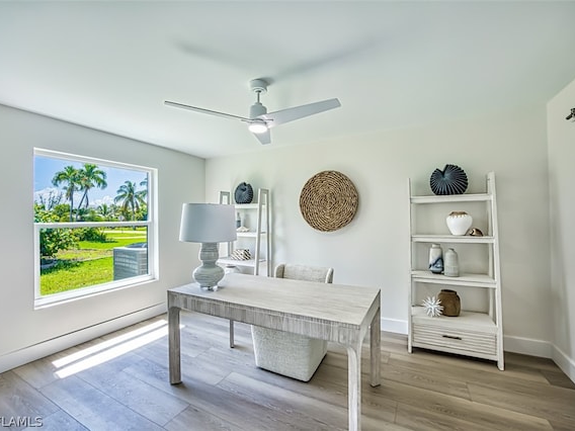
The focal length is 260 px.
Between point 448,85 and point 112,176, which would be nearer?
point 448,85

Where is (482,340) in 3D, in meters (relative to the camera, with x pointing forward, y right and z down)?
(2.28, 1.74, 1.11)

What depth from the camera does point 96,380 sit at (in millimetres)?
2200

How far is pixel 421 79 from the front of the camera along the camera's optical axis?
1922 mm

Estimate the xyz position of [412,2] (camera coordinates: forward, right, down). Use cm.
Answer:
(123, 60, -102)

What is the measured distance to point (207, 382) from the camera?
214 cm

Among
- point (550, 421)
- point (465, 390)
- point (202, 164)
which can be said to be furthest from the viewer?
point (202, 164)

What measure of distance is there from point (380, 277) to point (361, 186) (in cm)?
112

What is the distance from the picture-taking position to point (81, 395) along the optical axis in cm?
203

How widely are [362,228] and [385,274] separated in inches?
23.8

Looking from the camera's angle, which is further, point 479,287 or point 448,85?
point 479,287

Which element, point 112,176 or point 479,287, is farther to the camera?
point 112,176

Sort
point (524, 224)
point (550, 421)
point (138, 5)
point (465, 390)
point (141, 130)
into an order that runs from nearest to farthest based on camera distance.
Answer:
point (138, 5), point (550, 421), point (465, 390), point (524, 224), point (141, 130)

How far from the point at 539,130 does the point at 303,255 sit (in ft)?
9.18

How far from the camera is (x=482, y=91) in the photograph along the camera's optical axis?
2.12 metres

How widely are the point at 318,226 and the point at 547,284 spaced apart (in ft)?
7.57

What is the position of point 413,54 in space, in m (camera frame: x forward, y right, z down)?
(1.62, 0.79, -1.01)

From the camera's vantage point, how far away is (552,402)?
1.80 m

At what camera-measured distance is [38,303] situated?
2651 mm

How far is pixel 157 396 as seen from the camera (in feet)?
6.56

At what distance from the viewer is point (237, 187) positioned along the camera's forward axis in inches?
157

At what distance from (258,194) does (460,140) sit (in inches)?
98.8

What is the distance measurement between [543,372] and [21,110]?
516cm
